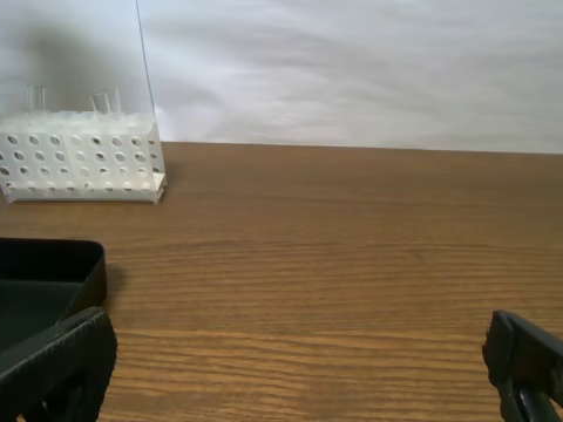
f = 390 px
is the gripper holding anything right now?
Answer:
no, nothing
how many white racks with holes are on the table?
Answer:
there's one white rack.
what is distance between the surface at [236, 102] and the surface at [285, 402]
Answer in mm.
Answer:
459
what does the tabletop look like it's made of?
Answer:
it looks like brown wood with a visible grain.
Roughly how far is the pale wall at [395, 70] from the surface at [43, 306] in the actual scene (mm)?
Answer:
523
